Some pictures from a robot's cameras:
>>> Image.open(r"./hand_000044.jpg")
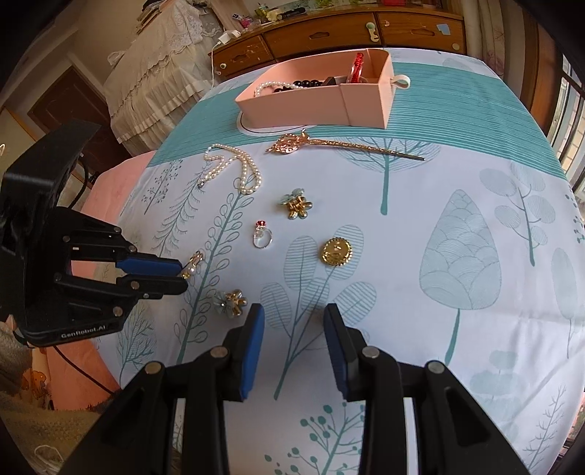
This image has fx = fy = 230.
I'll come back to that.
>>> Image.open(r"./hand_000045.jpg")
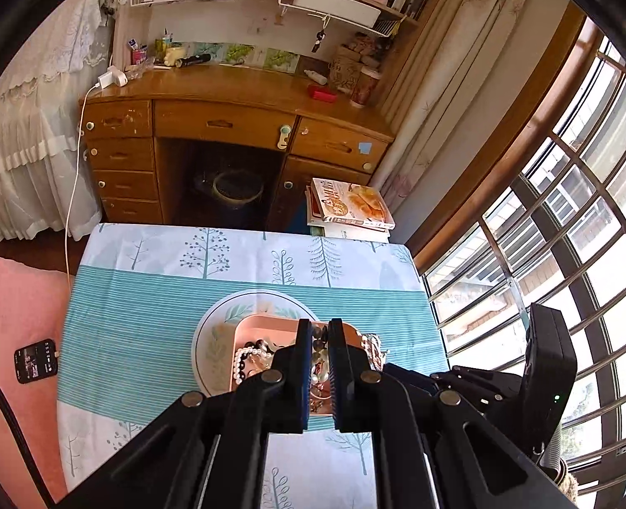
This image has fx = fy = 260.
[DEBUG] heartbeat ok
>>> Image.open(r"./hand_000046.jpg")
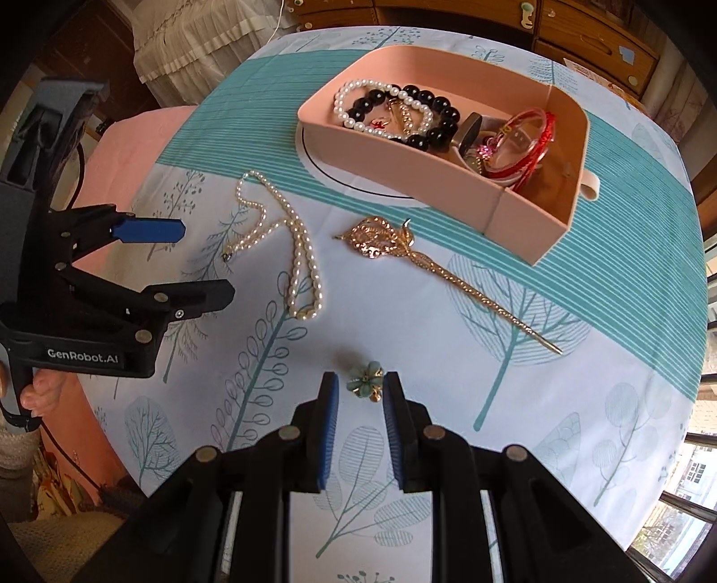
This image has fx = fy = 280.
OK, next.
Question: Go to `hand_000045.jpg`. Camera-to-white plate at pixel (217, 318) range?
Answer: Around 34.6cm

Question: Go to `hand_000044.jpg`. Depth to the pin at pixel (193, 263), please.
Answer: Around 18.8cm

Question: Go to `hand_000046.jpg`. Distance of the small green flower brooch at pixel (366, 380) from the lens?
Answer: Around 14.2cm

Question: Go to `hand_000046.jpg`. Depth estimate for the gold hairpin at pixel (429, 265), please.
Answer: Around 14.7cm

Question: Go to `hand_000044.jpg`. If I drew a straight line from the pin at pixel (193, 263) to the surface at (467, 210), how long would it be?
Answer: Around 22.6cm

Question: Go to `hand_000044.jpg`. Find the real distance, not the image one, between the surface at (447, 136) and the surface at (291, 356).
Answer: Around 22.4cm

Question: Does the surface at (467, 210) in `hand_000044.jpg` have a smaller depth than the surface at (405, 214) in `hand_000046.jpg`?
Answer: Yes

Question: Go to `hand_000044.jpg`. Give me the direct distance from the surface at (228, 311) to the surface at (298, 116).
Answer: Around 20.5cm

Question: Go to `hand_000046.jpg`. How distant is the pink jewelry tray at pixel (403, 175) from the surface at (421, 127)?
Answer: Around 6.2cm

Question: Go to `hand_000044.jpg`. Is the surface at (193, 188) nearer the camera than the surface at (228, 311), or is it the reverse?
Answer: The surface at (228, 311)

